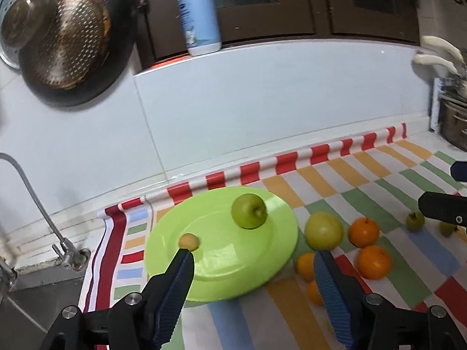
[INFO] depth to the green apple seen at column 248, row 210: 12.4 in
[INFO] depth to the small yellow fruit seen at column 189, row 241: 12.1 in
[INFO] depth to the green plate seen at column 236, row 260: 11.5 in
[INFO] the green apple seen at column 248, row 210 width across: 1.9 in
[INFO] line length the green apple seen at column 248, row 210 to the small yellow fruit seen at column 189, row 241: 3.6 in
